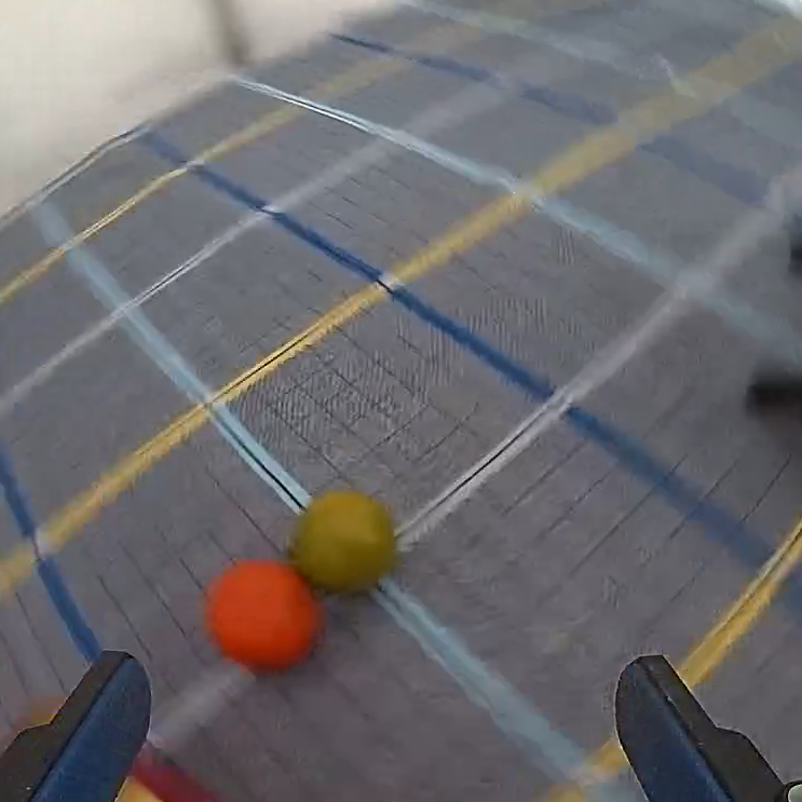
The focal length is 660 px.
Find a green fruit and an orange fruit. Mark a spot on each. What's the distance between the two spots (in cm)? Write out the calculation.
Green fruit: pixel (341, 541), depth ≈ 22.1 cm
Orange fruit: pixel (261, 612), depth ≈ 21.3 cm
Difference across the image ≈ 3.5 cm
Depth difference = 22.1 - 21.3 = 0.8 cm
Straight-line distance = √(difference across the image² + depth difference²) = √(3.5² + 0.8²) = 3.6 cm
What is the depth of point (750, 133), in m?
0.36
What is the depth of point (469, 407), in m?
0.28
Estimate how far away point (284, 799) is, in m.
0.21
